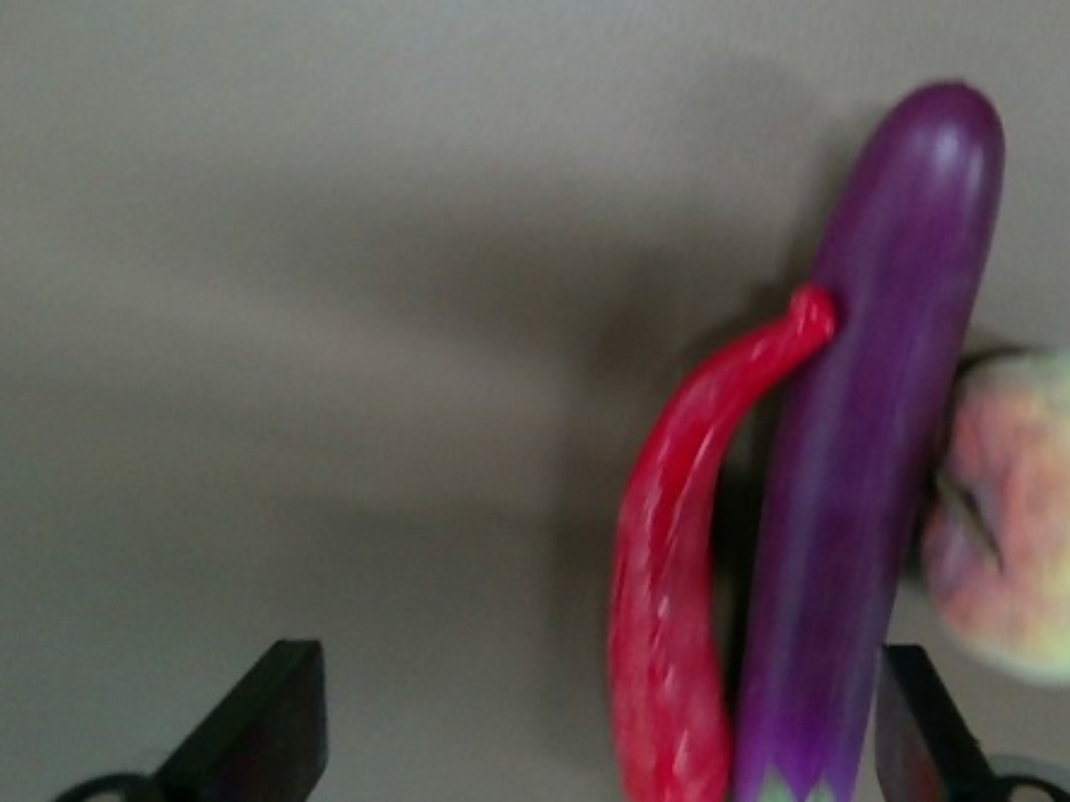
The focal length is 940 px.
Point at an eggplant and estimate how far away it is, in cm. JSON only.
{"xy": [900, 266], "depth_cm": 20.7}
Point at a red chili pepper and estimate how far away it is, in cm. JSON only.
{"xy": [668, 704], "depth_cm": 25.0}
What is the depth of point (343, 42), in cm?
22.0
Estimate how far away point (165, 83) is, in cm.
21.8
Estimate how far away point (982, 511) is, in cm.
22.4
